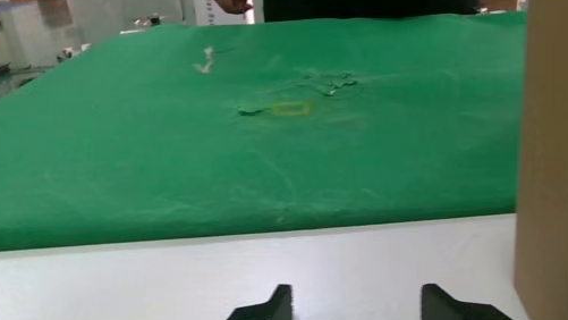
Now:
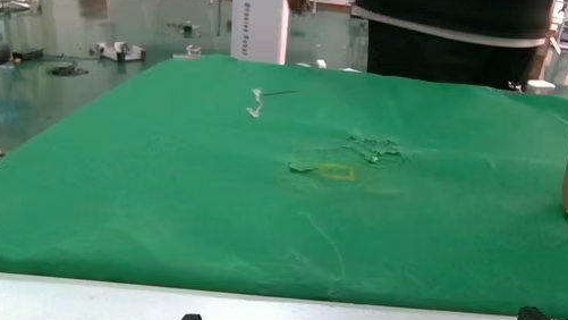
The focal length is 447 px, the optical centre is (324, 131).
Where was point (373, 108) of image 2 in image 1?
[331, 47]
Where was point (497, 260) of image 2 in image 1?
[461, 164]
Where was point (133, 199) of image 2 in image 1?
[64, 164]
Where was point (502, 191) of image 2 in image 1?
[467, 100]
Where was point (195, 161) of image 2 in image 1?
[136, 121]
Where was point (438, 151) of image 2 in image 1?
[399, 75]
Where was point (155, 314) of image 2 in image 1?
[83, 270]
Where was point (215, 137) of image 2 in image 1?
[160, 97]
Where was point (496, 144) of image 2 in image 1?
[460, 61]
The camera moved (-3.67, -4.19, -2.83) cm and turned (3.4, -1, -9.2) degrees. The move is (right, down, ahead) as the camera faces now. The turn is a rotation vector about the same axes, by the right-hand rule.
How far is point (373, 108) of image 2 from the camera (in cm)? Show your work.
Match in image 1: (331, 47)
Lens distortion: small
Without the rotation = (331, 47) rotated by (-3.4, 1, 9.2) degrees = (350, 77)
Shift in y = 77 - 108 = -31 px
Pixels from centre = 77 - 131 = -54 px
Depth = (focal length * move down - pixels from centre * move ahead) / shift = (447 * (-4.19) - (-54) * (-2.83)) / (-31) = (-1872.93 - 152.82) / (-31) = -2025.75 / (-31) = 65.3 cm
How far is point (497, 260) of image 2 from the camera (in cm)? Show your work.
Match in image 1: (461, 164)
Lens distortion: small
Without the rotation = (461, 164) rotated by (-3.4, 1, 9.2) degrees = (461, 213)
Shift in y = 213 - 260 = -47 px
Pixels from centre = 213 - 131 = 82 px
Depth = (focal length * move down - pixels from centre * move ahead) / shift = (447 * (-4.19) - 82 * (-2.83)) / (-47) = (-1872.93 - (-232.06)) / (-47) = -1640.87 / (-47) = 34.9 cm
